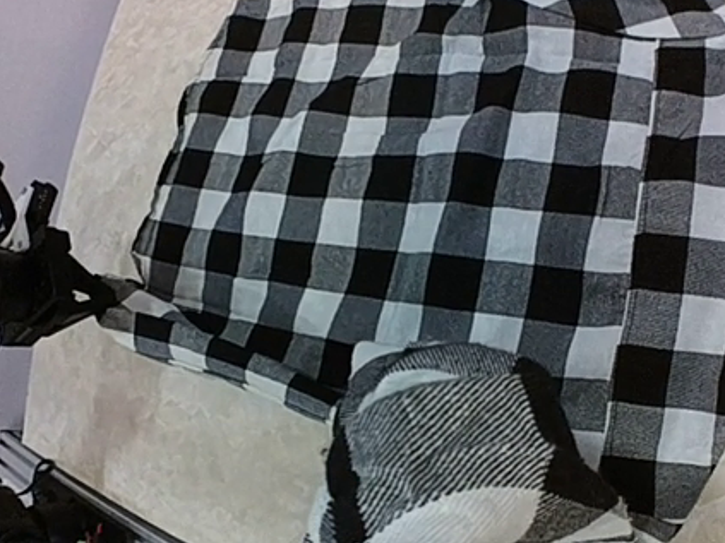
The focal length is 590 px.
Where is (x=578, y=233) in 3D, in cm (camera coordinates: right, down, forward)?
(15.5, -2.8, 40.1)

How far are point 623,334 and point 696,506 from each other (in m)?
0.134

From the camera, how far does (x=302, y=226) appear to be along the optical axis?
50.7 centimetres

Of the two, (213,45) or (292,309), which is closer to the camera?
(292,309)

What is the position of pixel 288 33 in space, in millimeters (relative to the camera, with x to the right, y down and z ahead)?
(-75, -246, 567)

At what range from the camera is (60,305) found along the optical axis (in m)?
0.419

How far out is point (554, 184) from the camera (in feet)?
1.363

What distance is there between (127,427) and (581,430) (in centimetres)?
46.1

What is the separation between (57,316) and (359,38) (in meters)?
0.363

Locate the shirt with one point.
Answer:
[473,470]

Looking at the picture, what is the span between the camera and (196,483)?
0.529 metres

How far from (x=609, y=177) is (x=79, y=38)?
72.4 cm

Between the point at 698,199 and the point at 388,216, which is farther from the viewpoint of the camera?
the point at 388,216

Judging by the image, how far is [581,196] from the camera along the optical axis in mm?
403

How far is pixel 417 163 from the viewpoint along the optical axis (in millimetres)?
468

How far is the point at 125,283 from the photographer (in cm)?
50.6

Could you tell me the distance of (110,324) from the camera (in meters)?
0.485

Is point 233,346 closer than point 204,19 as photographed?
Yes
